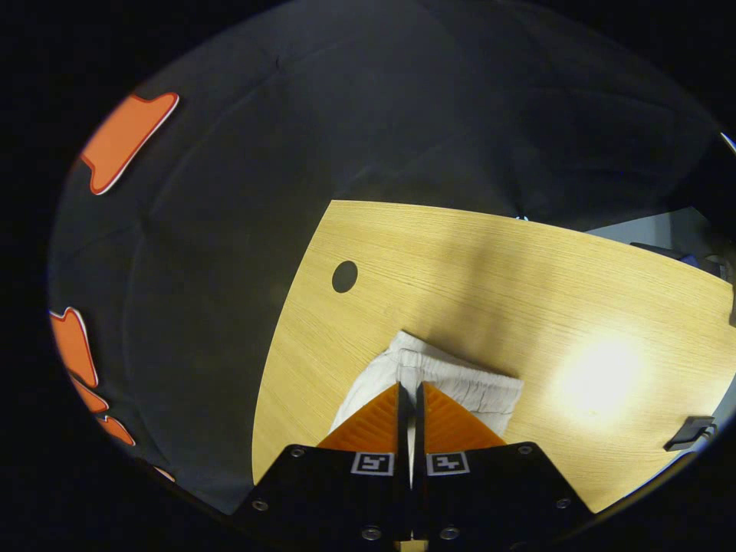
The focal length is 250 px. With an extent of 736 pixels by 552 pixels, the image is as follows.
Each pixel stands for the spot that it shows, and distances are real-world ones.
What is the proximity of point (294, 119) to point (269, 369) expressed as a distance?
1.772 feet

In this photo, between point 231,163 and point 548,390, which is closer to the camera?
point 548,390

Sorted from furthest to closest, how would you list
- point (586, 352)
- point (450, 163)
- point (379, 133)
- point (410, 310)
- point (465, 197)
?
point (465, 197)
point (450, 163)
point (379, 133)
point (410, 310)
point (586, 352)

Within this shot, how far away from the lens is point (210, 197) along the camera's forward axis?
0.296 meters

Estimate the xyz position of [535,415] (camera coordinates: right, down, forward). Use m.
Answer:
(0.157, 0.157, 0.161)

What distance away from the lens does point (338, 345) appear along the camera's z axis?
0.350 metres

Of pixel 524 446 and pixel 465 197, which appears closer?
pixel 524 446

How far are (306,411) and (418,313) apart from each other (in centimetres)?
27.5

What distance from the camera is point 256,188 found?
359 mm

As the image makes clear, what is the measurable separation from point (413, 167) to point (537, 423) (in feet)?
1.843

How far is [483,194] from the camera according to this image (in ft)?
1.944

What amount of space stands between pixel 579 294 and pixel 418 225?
237 millimetres

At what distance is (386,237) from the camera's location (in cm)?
36.7

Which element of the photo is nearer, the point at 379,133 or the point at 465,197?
the point at 379,133

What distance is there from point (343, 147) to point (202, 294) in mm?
390

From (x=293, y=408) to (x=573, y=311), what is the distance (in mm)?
459

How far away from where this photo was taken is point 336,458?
0.063 m

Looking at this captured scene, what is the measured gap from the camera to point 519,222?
247 mm

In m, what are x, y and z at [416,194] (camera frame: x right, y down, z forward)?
(0.112, -0.226, 0.556)

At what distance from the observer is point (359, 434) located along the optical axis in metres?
0.085

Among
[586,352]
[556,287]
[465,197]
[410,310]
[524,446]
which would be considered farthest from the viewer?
[465,197]

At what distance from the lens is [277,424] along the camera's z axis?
0.394 m

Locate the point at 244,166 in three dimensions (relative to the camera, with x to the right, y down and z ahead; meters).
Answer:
(-0.206, -0.195, 0.320)
